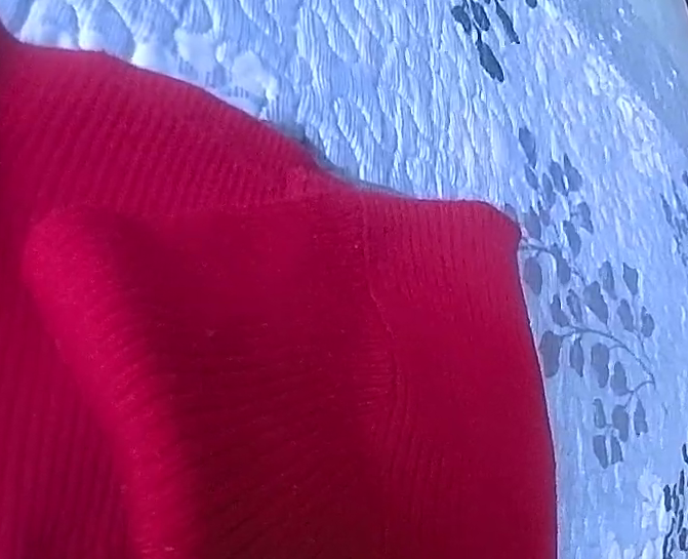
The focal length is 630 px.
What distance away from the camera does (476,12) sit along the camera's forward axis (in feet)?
1.21

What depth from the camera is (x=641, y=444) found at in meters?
0.39

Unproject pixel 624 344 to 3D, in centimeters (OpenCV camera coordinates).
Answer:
(19.3, 3.5, 40.1)

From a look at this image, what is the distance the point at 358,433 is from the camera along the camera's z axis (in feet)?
0.56

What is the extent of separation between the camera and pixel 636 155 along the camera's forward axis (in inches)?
19.92

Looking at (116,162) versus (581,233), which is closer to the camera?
(116,162)

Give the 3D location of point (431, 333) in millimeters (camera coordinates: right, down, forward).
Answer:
(29, 17, 208)

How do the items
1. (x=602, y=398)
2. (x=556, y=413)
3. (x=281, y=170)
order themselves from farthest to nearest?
(x=602, y=398), (x=556, y=413), (x=281, y=170)

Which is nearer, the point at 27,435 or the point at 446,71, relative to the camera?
the point at 27,435

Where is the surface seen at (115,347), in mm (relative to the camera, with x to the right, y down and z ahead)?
(-46, 13, 122)

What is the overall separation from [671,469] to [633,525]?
96 millimetres

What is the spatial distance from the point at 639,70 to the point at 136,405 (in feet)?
2.09

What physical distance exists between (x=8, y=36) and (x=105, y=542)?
5.04 inches

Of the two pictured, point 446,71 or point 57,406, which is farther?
point 446,71

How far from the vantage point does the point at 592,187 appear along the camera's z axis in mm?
424

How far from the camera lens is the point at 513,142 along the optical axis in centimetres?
35.5

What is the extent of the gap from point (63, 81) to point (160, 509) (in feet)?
0.36

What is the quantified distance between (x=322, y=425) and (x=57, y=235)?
0.08m

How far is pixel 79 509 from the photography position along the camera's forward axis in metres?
0.12

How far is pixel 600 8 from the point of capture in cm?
55.5

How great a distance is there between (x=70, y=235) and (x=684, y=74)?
89.5cm

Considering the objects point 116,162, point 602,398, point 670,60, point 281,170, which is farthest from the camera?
point 670,60

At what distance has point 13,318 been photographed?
118 millimetres
